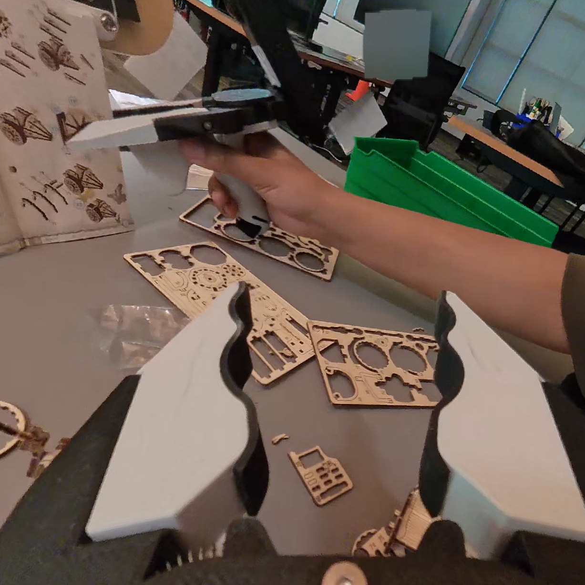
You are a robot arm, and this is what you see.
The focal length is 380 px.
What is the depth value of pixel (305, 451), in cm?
24.0
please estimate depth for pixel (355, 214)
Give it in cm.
35.6
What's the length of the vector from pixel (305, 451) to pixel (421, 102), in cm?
349.2
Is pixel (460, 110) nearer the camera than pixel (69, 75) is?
no
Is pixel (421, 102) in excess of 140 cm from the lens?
yes
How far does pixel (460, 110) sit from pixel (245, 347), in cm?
515.7
